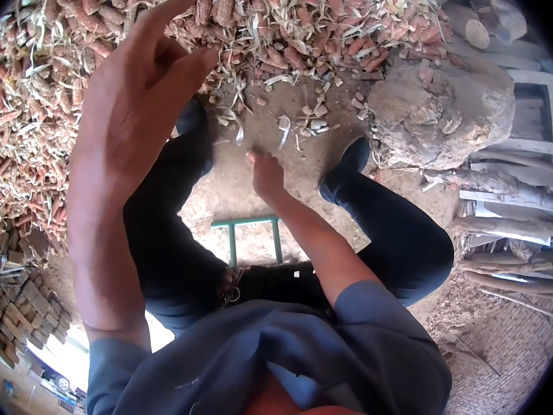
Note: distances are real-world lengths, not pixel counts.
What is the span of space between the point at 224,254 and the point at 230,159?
1.208 feet

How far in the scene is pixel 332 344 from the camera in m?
0.198

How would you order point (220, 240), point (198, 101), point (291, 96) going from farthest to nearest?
1. point (220, 240)
2. point (291, 96)
3. point (198, 101)

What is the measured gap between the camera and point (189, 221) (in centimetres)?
74.5

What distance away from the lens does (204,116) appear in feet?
1.909

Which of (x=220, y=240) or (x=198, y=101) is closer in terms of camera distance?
(x=198, y=101)

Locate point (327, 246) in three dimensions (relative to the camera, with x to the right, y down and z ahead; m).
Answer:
(0.092, 0.070, 0.371)

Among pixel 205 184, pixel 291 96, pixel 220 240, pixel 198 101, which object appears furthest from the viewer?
pixel 220 240

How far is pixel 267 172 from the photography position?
0.567 meters

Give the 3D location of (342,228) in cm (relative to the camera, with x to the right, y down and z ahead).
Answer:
(27.6, 8.5, 85.3)

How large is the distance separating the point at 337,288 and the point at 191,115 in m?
0.594

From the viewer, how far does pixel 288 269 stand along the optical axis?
0.520 metres

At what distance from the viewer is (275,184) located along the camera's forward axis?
55.6cm

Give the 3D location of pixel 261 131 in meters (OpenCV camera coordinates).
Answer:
(-0.048, -0.245, 0.659)

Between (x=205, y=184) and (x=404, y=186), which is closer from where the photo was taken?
(x=205, y=184)

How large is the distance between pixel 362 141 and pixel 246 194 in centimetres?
44.9

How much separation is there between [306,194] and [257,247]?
0.932ft

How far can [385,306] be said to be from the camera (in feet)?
0.772

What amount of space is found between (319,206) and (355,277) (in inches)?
20.11

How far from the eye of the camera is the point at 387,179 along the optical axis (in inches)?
30.87

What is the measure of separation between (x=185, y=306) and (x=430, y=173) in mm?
1014

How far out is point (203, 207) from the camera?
0.732 metres
